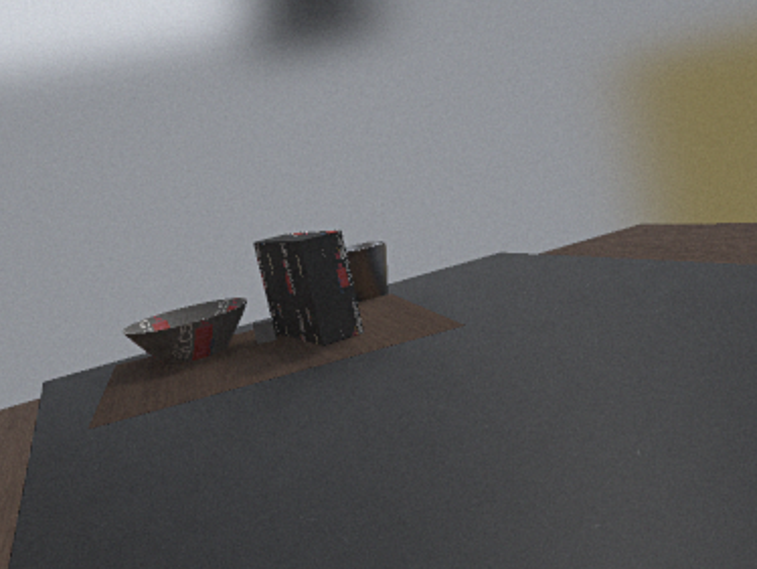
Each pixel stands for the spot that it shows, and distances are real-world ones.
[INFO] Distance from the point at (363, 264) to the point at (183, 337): 11.7 inches
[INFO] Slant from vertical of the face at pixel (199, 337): 36 deg
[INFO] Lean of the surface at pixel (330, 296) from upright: 0 deg
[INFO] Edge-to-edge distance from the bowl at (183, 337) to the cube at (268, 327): 0.7 inches
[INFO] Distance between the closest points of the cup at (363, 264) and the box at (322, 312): 3.6 inches
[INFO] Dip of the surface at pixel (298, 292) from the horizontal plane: 90 deg
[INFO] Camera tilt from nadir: 81 deg
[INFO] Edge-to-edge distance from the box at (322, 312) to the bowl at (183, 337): 1.0 inches
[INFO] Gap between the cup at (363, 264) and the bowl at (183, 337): 6.3 inches
